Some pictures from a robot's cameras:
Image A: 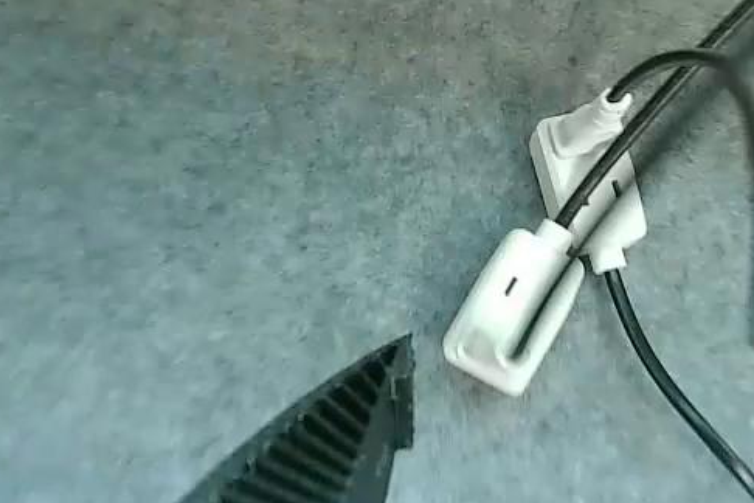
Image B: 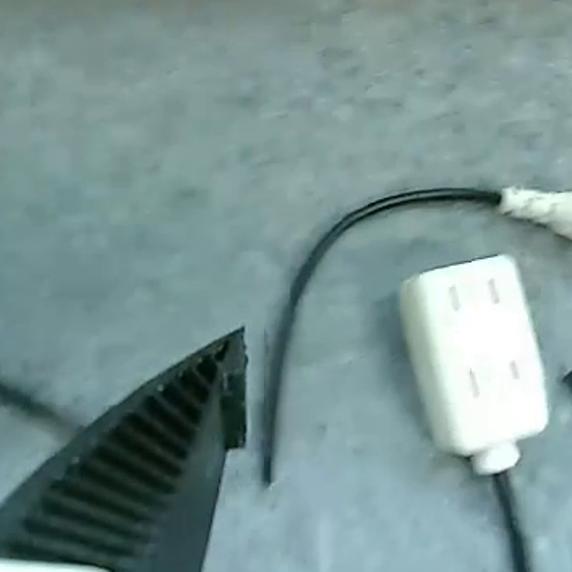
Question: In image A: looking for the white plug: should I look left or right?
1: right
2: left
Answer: 1

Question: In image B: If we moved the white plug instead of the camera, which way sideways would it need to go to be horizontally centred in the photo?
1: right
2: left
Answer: 2

